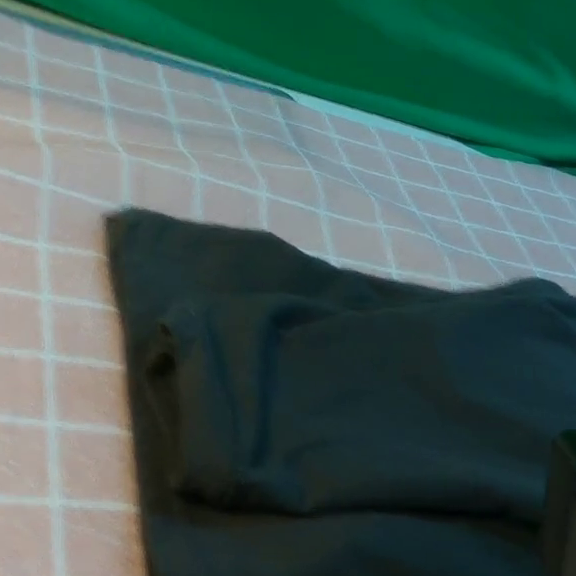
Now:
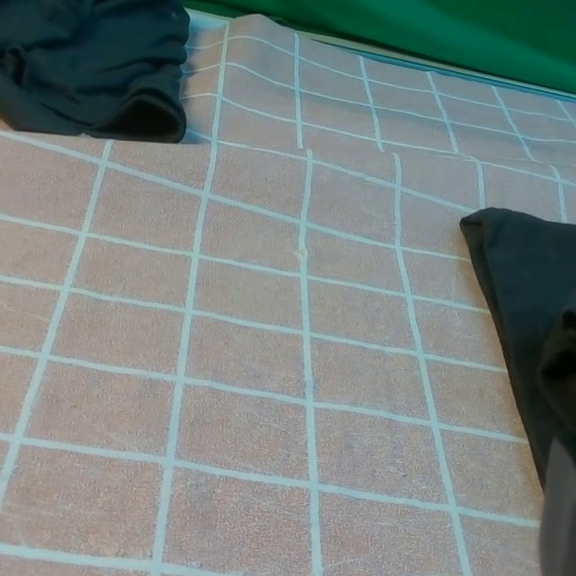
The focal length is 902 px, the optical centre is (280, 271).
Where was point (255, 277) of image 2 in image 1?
out of view
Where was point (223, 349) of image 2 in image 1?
out of view
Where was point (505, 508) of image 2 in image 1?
[101, 496]
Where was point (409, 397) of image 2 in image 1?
[31, 399]
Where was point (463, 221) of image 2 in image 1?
[105, 217]
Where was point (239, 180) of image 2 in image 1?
out of view
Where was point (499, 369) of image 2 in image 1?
[118, 366]
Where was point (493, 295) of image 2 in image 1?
[121, 294]
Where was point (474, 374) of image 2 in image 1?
[95, 372]
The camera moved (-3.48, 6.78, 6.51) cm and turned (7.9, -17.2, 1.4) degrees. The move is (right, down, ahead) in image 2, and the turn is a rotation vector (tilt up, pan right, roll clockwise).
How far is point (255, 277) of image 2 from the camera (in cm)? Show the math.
Same point in image 1: out of view, so can't triangulate
Depth by eye ≈ 38.5 cm
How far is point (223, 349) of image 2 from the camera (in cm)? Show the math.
Same point in image 1: out of view, so can't triangulate
Depth by eye ≈ 34.3 cm
